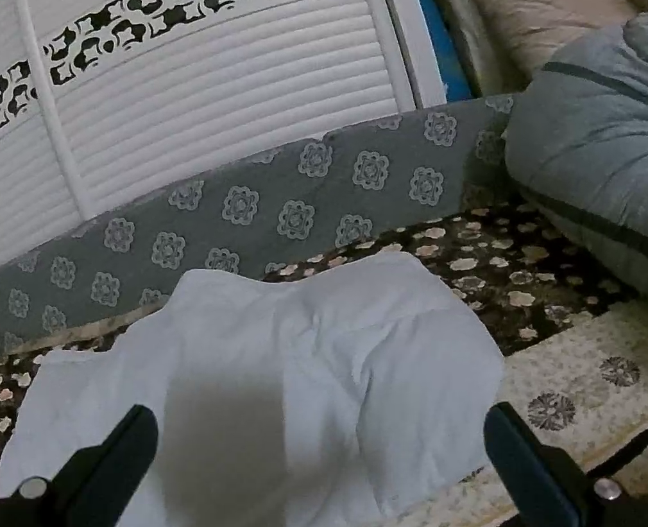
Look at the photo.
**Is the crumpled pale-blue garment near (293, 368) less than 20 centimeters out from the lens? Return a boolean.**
False

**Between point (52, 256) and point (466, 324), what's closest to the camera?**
point (466, 324)

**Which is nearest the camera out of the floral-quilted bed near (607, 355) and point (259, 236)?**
floral-quilted bed near (607, 355)

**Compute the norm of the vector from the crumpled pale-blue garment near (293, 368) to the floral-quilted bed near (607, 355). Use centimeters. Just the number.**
34.9

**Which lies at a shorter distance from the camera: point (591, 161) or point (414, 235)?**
point (591, 161)

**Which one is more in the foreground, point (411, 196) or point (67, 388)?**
point (67, 388)

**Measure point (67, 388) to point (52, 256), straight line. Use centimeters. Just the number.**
53.6

